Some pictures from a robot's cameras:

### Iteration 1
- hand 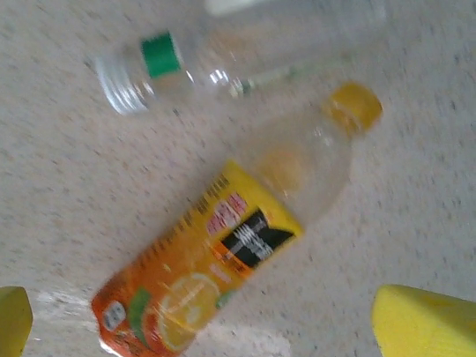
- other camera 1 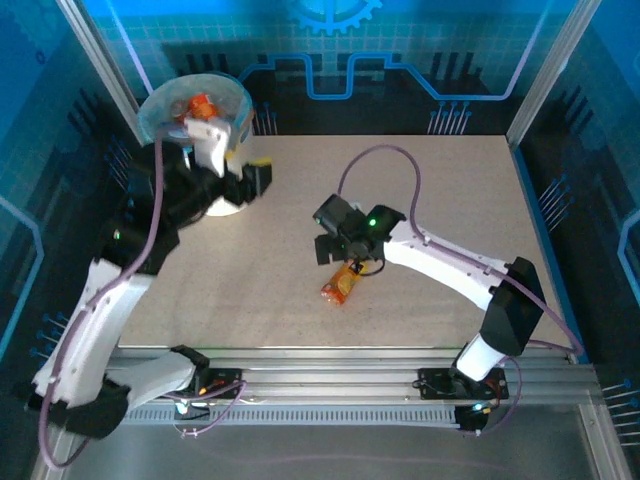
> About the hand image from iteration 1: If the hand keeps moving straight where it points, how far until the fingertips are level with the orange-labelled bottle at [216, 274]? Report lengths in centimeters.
7.5 cm

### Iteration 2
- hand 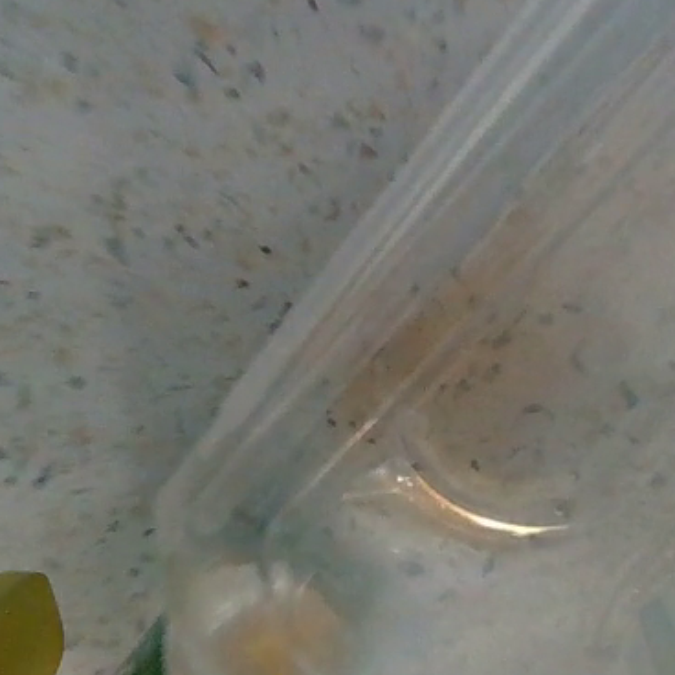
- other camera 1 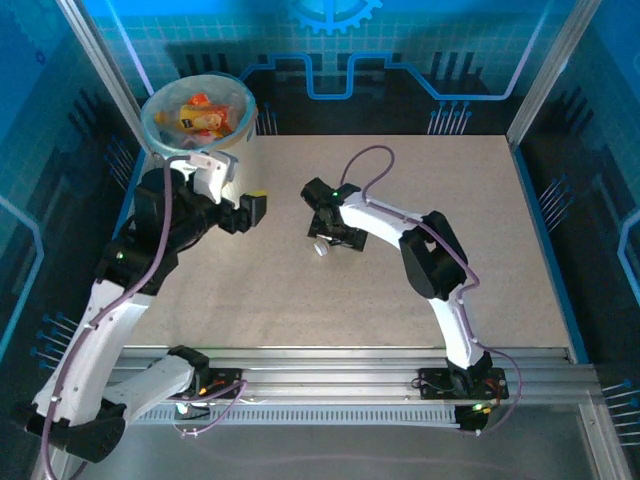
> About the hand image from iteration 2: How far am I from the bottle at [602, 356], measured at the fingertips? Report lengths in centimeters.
4.5 cm

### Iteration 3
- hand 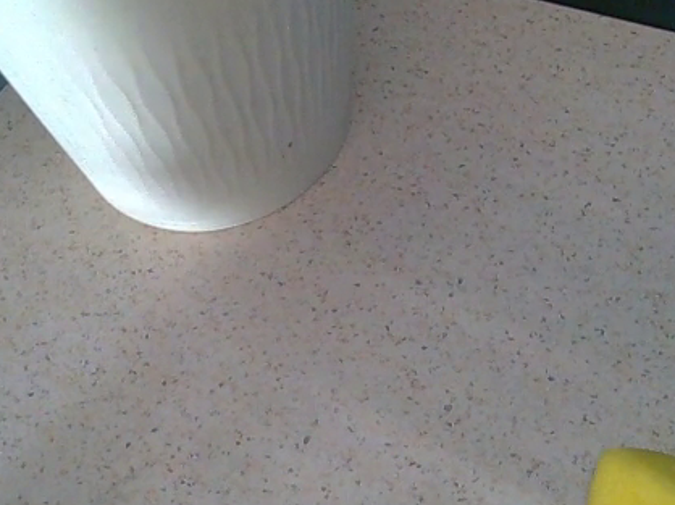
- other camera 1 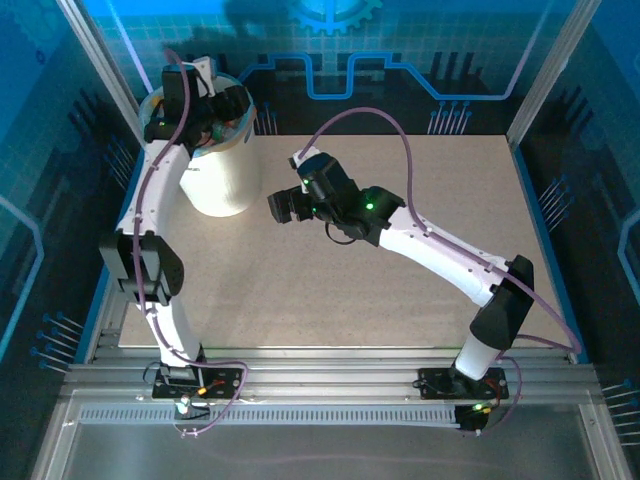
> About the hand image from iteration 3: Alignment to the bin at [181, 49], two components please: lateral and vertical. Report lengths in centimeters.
Left by 4.3 cm; up by 2.3 cm
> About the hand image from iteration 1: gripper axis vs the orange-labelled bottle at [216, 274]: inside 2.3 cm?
No
